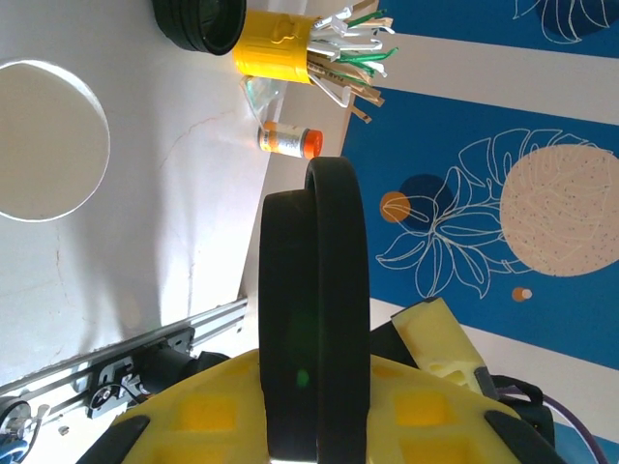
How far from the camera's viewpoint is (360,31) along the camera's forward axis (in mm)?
542

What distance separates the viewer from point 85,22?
0.326 metres

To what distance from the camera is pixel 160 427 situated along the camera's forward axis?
65mm

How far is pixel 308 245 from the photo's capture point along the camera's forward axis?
0.245 ft

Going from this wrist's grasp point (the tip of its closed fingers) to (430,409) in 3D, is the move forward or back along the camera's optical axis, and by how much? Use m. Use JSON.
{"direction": "back", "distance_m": 0.022}

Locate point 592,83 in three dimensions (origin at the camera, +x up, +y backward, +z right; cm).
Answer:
(26.0, -66.2, 49.6)

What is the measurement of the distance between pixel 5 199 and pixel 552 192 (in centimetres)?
77.5

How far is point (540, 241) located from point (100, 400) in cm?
74.0

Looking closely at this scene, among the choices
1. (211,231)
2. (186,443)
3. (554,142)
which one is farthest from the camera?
(554,142)

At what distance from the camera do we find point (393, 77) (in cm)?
75.2

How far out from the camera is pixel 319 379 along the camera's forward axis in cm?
6.4

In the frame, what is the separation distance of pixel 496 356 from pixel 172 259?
612 millimetres

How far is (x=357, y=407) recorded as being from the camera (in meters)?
0.065

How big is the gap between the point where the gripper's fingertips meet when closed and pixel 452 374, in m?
0.107

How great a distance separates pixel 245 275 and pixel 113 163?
0.460m

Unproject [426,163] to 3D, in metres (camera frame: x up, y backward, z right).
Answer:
(0.131, -0.738, 0.225)

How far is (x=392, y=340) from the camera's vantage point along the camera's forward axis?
21.7 centimetres

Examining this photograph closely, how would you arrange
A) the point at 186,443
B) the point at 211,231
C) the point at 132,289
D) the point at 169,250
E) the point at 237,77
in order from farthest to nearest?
the point at 211,231
the point at 237,77
the point at 169,250
the point at 132,289
the point at 186,443

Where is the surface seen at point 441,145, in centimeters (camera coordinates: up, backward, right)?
(16.6, -73.1, 25.3)

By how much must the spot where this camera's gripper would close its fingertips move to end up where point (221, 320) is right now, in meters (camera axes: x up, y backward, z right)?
(-0.138, -0.643, -0.174)

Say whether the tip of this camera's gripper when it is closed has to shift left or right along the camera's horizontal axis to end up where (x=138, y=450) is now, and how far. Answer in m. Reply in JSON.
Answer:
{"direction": "left", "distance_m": 0.029}

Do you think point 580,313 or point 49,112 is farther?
point 580,313

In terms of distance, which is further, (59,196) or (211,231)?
(211,231)

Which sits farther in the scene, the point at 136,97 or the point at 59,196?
the point at 136,97

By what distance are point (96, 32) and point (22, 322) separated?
0.270m

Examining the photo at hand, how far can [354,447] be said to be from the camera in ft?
0.214

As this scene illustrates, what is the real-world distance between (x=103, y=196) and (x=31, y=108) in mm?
199
